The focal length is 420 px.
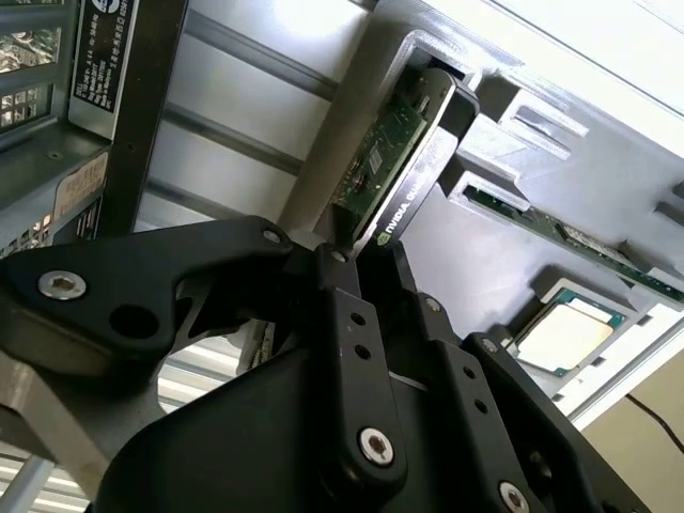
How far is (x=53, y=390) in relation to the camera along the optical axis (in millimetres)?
61

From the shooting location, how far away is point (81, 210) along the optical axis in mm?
175

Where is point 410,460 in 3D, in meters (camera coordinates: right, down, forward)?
(0.012, 0.034, 0.071)

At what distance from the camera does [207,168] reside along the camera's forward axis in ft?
0.672

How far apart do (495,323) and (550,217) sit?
0.072m

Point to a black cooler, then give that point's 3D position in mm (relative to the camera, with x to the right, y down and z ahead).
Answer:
(412, 176), at (21, -24, 128)

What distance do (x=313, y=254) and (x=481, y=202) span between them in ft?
0.305

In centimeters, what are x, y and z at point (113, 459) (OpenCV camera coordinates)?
(-2.9, 2.6, 5.3)

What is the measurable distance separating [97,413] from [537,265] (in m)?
0.220

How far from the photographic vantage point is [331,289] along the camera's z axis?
10.1 cm

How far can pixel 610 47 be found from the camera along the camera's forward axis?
176 millimetres

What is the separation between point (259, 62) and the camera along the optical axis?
18.0cm

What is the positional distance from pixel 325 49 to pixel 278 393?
0.502 feet

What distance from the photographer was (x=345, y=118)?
0.189m

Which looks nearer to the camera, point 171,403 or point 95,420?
point 95,420

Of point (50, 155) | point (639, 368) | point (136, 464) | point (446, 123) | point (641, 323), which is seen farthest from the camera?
point (639, 368)

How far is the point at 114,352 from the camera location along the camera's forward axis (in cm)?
6.1

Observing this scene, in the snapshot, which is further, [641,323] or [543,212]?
[641,323]

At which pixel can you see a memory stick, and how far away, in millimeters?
[556, 229], 202 millimeters
